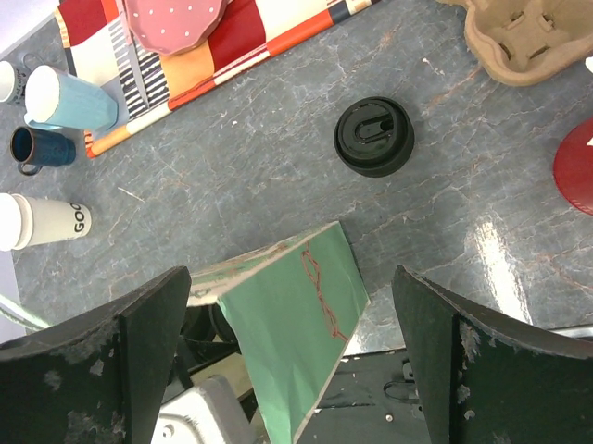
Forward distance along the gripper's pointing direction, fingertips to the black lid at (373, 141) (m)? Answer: Approx. 0.251 m.
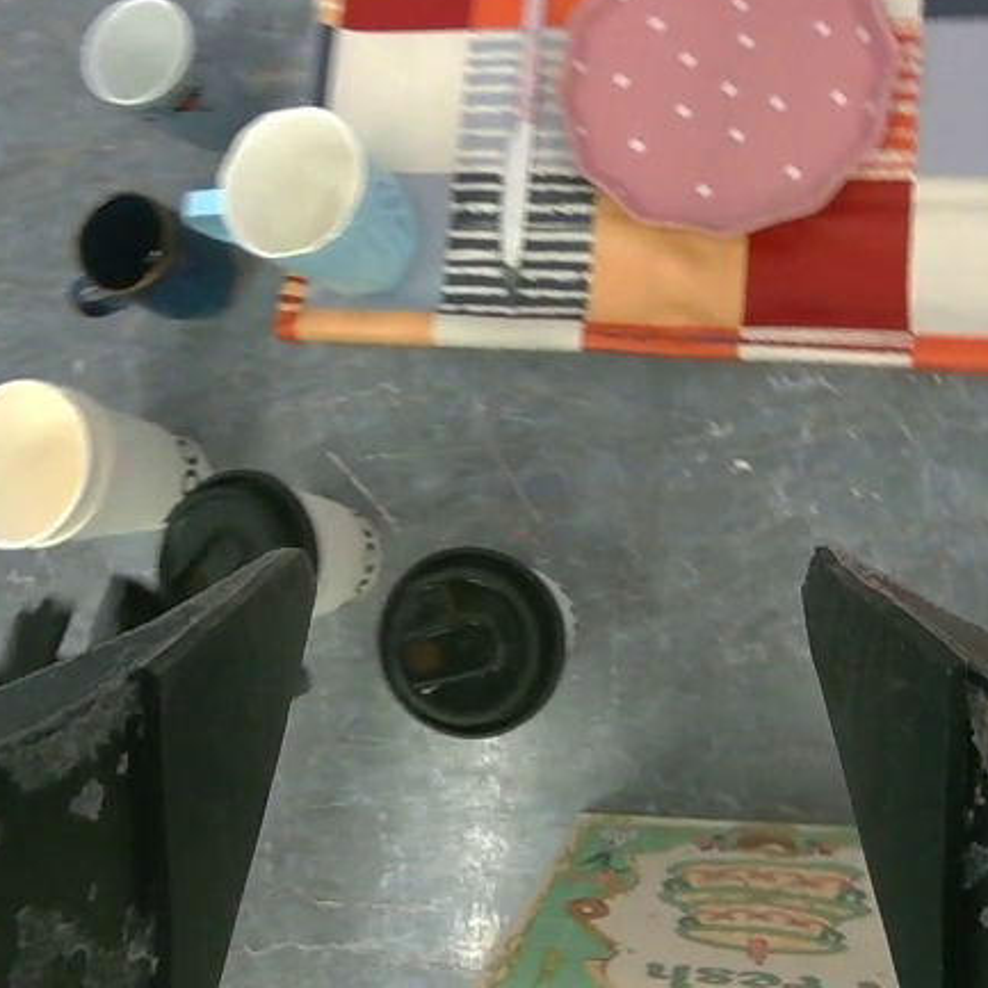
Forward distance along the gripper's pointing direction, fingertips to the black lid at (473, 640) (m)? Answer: Approx. 0.116 m.
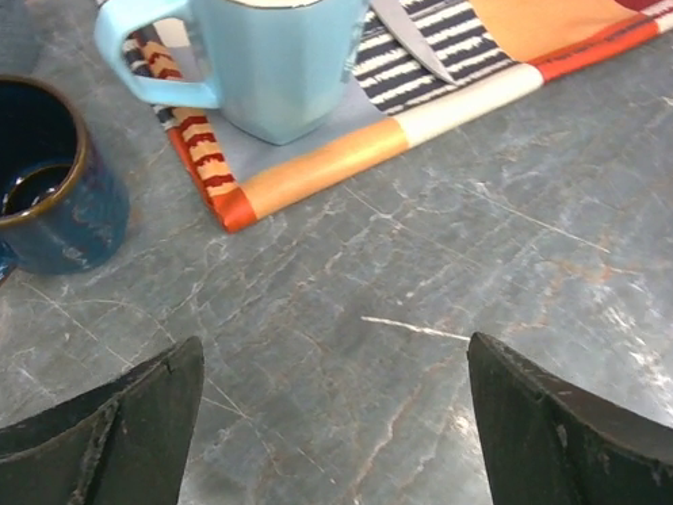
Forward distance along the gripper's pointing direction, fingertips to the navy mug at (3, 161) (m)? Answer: Approx. 0.111 m.
